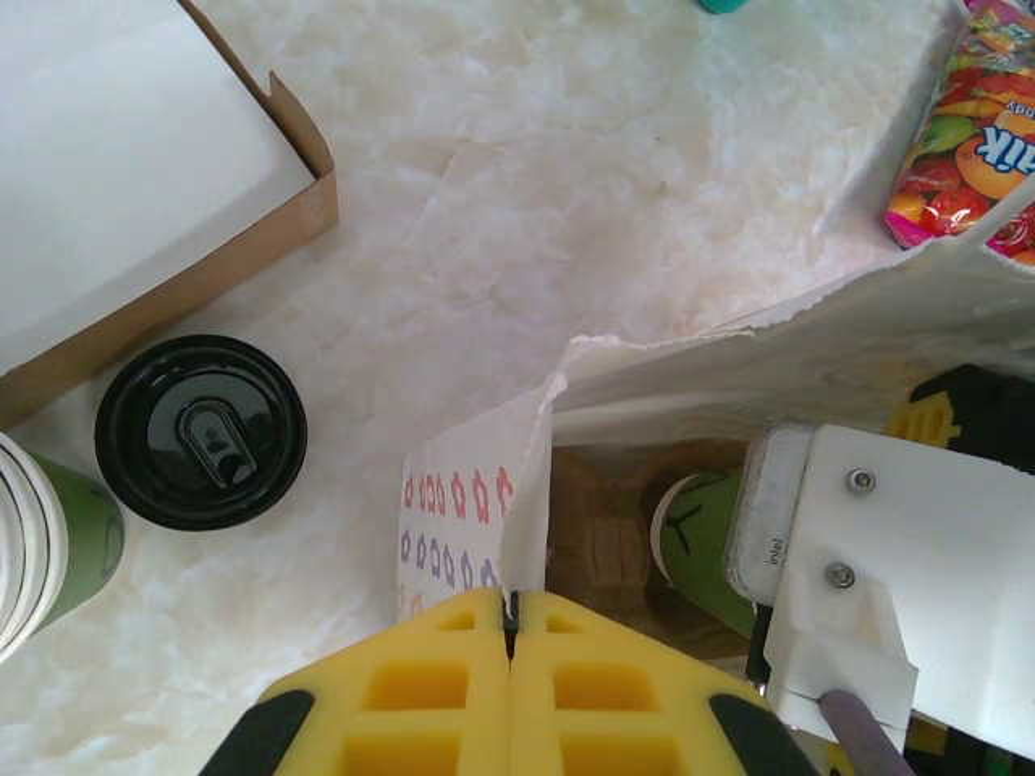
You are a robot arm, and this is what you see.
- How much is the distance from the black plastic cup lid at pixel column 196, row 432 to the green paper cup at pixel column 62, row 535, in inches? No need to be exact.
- 4 inches.
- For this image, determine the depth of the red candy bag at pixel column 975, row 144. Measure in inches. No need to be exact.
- 16 inches.
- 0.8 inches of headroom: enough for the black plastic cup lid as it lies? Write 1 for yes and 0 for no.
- 0
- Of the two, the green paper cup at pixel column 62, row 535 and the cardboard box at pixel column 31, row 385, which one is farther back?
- The cardboard box.
